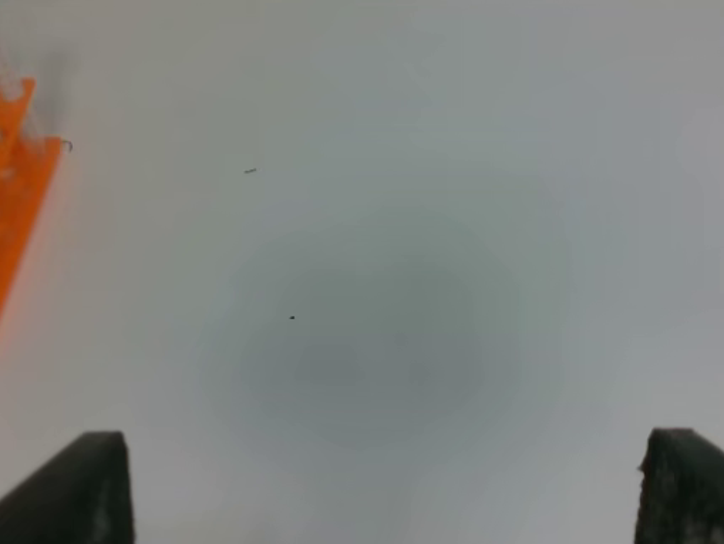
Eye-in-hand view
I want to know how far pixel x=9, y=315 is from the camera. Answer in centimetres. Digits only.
48.4
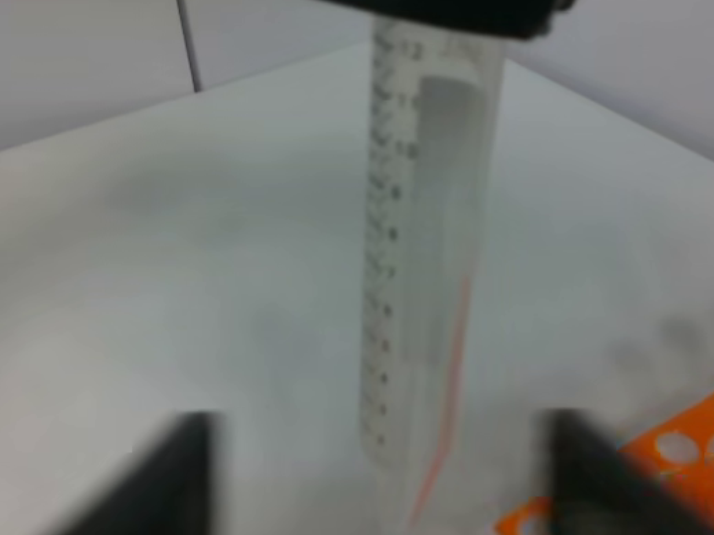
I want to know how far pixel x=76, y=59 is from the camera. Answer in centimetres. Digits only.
64.1
